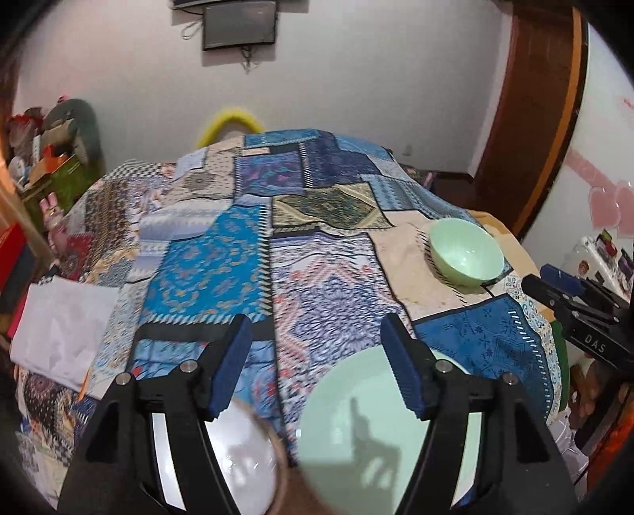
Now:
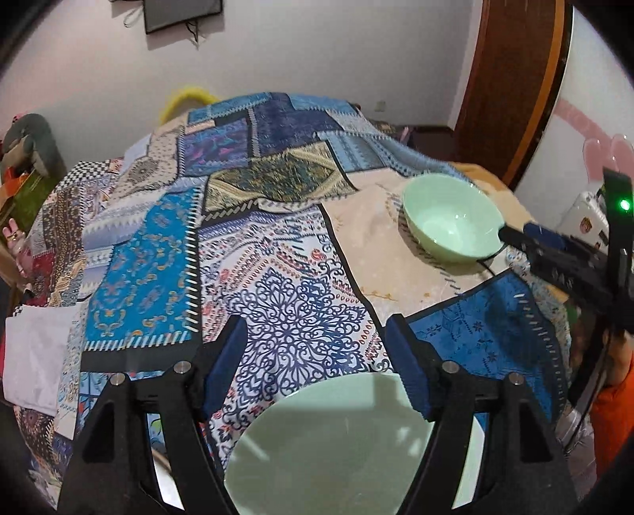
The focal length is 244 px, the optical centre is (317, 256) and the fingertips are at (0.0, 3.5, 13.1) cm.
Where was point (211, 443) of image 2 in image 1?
[278, 401]
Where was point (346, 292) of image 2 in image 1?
[387, 296]
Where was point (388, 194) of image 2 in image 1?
[418, 231]
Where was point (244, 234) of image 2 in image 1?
[311, 247]
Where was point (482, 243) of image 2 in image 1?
[486, 272]
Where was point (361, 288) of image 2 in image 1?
[397, 295]
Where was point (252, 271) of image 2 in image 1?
[319, 274]
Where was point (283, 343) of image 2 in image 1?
[345, 324]
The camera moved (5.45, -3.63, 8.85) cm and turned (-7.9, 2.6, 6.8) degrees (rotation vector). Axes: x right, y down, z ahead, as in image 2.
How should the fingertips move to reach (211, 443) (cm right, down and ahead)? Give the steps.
In image 1: (278, 401)
Lens distortion: too large to triangulate
Depth by eye ≈ 14.6 cm
Right of the camera ≈ -9.0 cm
Down from the camera ≈ 15.9 cm
From the fingertips = (right, down, depth) - fingertips = (-9.0, 15.9, 14.6) - (0.0, 3.5, 13.1) = (-9.0, 12.4, 1.5) cm
Between the fingers? no
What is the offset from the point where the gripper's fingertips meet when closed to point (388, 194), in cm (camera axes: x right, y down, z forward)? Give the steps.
In image 1: (418, 231)
Lens distortion: too large to triangulate
Depth by eye ≈ 32.1 cm
Right of the camera ≈ 9.9 cm
Down from the camera ≈ -8.5 cm
From the fingertips = (right, down, depth) - fingertips = (9.9, -8.5, 32.1) - (0.0, 3.5, 13.1) = (9.9, -12.0, 19.0) cm
Between the fingers? no
